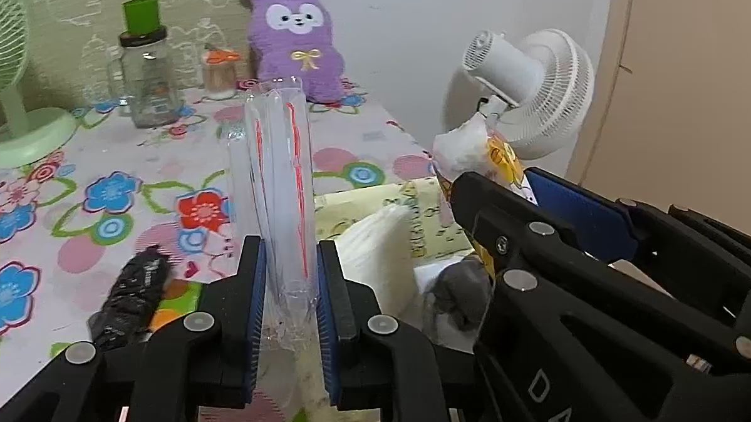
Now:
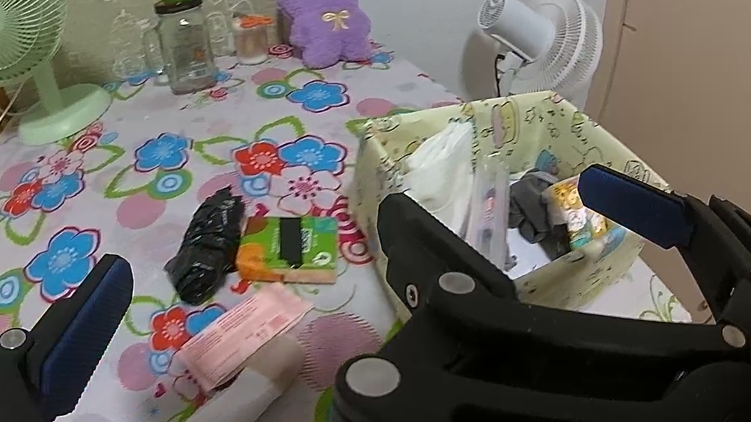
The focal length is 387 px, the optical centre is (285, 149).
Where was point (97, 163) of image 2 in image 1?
[50, 197]
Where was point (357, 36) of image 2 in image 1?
[327, 77]
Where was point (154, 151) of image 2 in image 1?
[103, 190]
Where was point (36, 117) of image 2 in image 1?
[2, 139]
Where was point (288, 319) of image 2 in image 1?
hidden
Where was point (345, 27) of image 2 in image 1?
[314, 67]
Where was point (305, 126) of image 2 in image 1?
hidden
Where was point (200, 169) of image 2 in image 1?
[143, 216]
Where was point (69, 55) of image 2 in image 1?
[40, 77]
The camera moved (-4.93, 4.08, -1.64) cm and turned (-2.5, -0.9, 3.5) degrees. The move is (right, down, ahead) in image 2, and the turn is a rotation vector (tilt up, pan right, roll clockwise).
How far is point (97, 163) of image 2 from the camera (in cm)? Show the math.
Same point in image 1: (50, 197)
Lens distortion: too large to triangulate
Depth by eye ≈ 43.5 cm
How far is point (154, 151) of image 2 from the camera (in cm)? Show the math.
Same point in image 1: (103, 190)
Lens distortion: too large to triangulate
Depth by eye ≈ 44.6 cm
